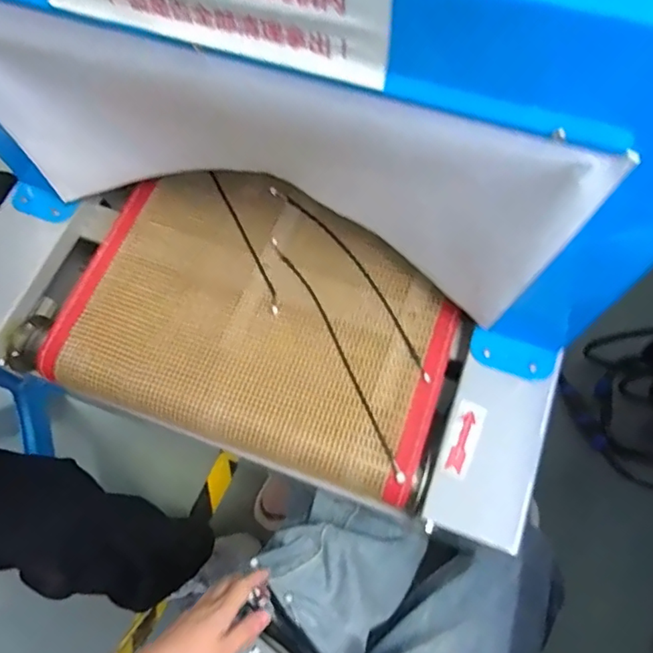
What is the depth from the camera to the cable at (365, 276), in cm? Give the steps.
Edges: (272, 187), (430, 380)
Actual span across the line of sight ≈ 26.4 cm
Span in pixels = √((430 − 272)² + (380 − 187)²) = 249 px
Focal length ≈ 540 px
Distance = focal length × actual span / span in pixels = 540 × 26.4 / 249 = 57.3 cm
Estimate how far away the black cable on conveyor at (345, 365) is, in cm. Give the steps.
Edges: (273, 237), (402, 481)
Actual span across the line of sight ≈ 27.5 cm
Span in pixels = √((402 − 273)² + (481 − 237)²) = 276 px
Distance = focal length × actual span / span in pixels = 540 × 27.5 / 276 = 53.8 cm
